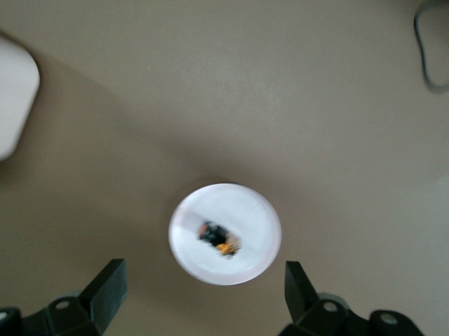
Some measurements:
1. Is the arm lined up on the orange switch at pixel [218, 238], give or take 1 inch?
No.
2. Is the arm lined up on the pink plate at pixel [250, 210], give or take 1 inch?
No.
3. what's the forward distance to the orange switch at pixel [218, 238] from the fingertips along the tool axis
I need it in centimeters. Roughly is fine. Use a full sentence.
Projected onto the approach axis, the distance from the fingertips to the orange switch at pixel [218, 238] comes to 27 centimeters.
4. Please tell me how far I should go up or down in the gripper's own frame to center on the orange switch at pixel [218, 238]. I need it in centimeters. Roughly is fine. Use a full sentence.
The up/down move of the end effector in its own frame that lines it up with the orange switch at pixel [218, 238] is 9 centimeters down.
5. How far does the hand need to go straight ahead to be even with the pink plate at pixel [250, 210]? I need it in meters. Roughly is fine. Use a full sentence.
The remaining forward travel before the fingers are even with the pink plate at pixel [250, 210] is 0.30 meters.
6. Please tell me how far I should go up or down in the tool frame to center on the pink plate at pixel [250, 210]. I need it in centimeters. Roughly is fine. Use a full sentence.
The up/down move of the end effector in its own frame that lines it up with the pink plate at pixel [250, 210] is 5 centimeters down.
